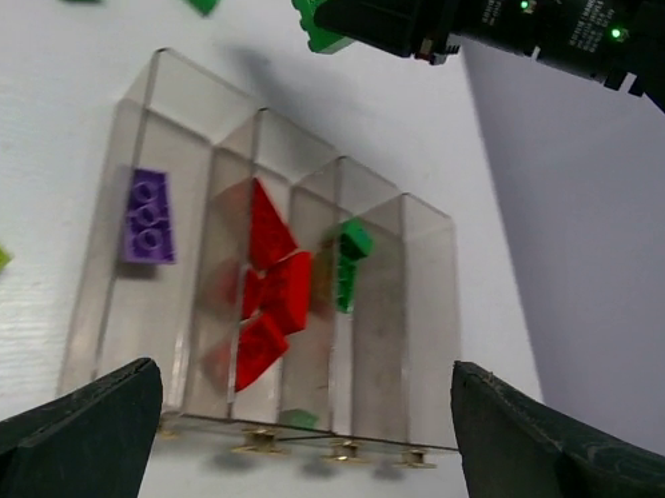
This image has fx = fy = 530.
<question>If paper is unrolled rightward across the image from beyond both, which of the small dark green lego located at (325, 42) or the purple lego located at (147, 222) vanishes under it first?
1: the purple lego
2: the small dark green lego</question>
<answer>1</answer>
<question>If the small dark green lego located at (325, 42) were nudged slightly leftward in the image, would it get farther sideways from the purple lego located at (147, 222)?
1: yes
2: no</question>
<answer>2</answer>
